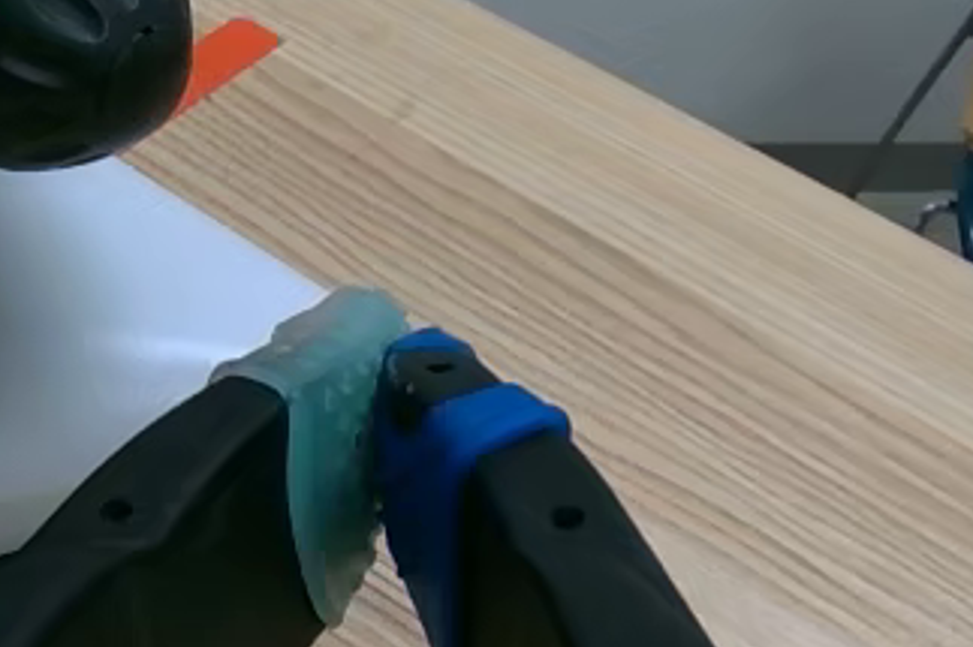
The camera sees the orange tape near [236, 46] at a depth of 0.39 m.
